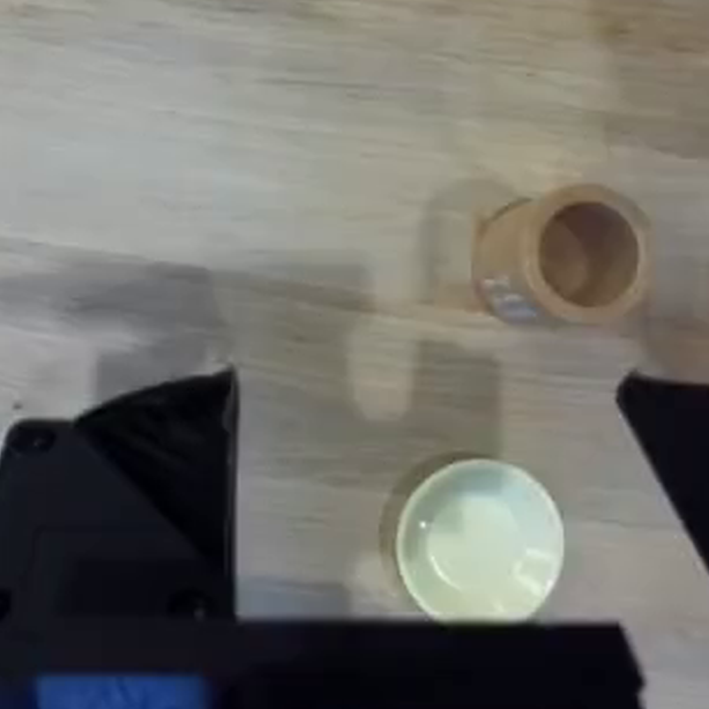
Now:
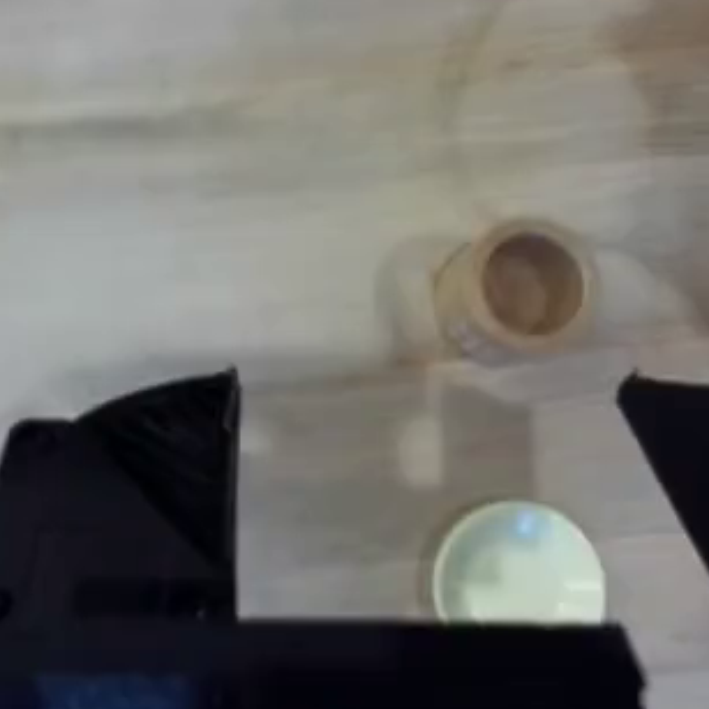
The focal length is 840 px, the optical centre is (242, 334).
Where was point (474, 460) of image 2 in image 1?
[468, 414]
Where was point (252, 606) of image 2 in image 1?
hidden
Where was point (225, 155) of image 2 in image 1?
[302, 39]
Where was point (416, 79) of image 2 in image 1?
[517, 14]
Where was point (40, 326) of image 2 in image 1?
[67, 166]
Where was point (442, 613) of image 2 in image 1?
[399, 552]
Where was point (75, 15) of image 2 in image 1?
out of view
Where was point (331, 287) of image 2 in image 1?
[374, 205]
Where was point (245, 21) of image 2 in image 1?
out of view
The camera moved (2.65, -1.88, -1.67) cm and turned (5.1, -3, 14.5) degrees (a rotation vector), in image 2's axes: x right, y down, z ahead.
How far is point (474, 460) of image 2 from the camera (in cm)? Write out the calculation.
In image 1: (468, 414)
Lens distortion: small
With the camera's turn undone = (468, 414) rotated by (-5.1, 3, -14.5) degrees = (541, 425)
Parallax in x = 541 - 474 = 67 px
Pixels from centre = 541 - 242 = 299 px
Depth = (focal length * move right - pixels from centre * move ahead) / parallax = (840 * 2.65 - 299 * (-1.67)) / 67 = (2226 - (-499.33)) / 67 = 2725.33 / 67 = 40.7 cm
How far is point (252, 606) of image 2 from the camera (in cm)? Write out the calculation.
In image 1: hidden, so can't triangulate
Depth ~ 39.7 cm
